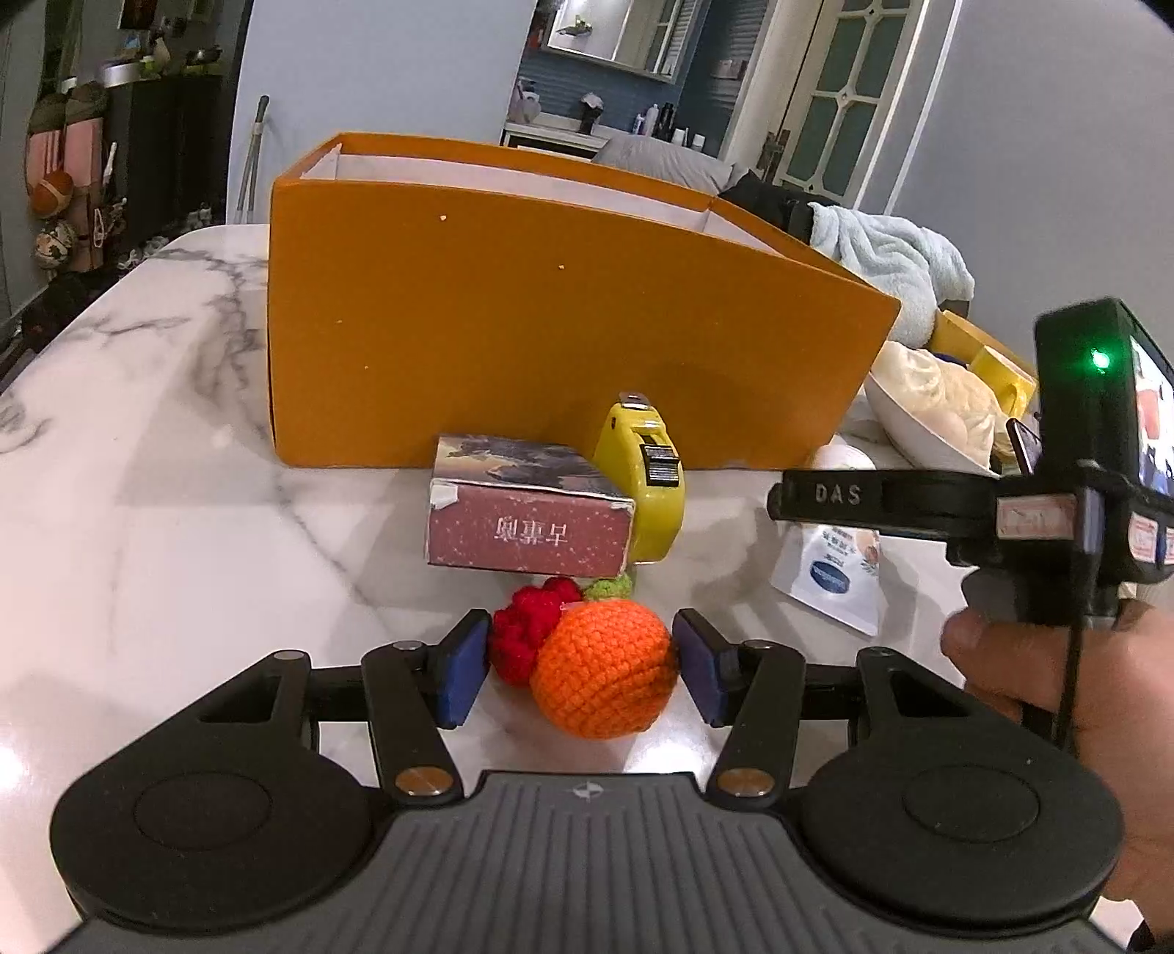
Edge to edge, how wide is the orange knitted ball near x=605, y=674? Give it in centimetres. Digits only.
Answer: 3.4
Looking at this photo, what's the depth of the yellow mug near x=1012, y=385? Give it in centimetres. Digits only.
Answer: 44.4
